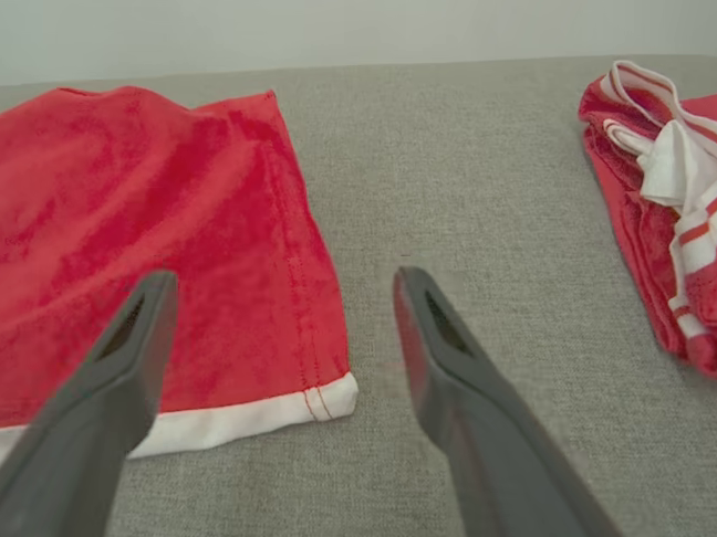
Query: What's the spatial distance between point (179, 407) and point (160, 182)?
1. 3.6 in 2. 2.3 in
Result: 1.
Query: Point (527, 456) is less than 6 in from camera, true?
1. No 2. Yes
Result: 2.
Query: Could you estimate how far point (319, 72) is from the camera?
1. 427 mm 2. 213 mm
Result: 1.
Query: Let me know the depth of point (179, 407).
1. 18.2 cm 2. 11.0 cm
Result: 1.
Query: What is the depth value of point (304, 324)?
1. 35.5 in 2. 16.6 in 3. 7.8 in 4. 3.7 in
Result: 3.
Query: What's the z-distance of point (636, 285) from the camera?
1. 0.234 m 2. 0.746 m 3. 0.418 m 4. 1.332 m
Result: 1.
